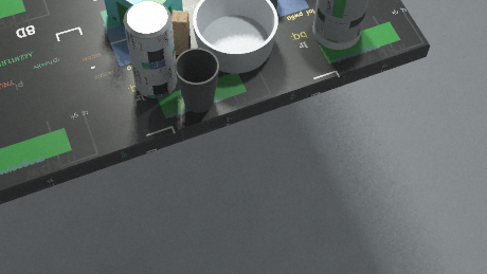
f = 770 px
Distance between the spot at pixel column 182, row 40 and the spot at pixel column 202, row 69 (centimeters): 5 cm
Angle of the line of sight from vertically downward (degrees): 29°
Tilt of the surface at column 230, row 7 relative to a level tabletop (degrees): 82°
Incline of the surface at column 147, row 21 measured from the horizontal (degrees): 0°
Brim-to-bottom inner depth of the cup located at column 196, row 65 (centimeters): 7 cm
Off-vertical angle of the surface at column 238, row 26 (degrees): 90°
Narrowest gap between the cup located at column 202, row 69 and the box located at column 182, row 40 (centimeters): 4 cm
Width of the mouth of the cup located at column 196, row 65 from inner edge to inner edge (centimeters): 5 cm
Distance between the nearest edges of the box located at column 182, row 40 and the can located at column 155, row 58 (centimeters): 2 cm
